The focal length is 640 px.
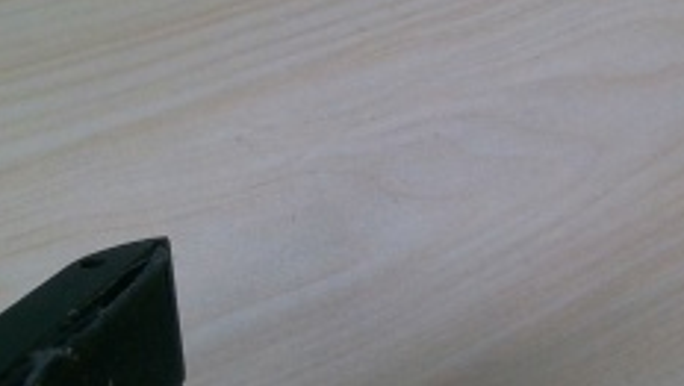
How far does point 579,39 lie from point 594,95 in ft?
0.063

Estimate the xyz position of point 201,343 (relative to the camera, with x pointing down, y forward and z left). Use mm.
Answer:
(36, 158, 33)

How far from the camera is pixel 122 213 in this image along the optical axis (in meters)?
0.174

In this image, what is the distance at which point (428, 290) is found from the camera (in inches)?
6.17

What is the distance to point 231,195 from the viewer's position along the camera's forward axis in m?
0.173

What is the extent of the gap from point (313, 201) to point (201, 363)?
0.158ft

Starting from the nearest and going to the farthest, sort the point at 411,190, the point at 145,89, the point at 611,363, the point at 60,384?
the point at 60,384 → the point at 611,363 → the point at 411,190 → the point at 145,89

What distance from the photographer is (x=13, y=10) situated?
0.205 meters

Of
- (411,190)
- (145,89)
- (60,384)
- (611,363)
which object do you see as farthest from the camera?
(145,89)

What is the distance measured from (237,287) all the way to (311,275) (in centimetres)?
1.8

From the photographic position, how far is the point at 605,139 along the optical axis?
16.8 cm

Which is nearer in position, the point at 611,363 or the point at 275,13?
the point at 611,363

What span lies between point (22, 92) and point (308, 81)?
0.259ft

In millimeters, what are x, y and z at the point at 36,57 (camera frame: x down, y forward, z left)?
(-38, 197, 85)

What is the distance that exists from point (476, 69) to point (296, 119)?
5.2 centimetres

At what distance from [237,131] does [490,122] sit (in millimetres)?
69

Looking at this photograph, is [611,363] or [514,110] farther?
[514,110]

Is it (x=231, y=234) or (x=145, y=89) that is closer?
(x=231, y=234)

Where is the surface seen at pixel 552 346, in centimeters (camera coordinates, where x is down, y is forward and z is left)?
(3.7, 14.8, -5.1)

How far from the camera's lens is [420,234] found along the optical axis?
0.163m

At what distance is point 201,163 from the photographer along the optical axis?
0.178 meters

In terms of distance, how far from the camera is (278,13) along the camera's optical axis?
7.68 inches

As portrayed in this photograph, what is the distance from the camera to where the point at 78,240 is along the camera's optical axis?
0.173m
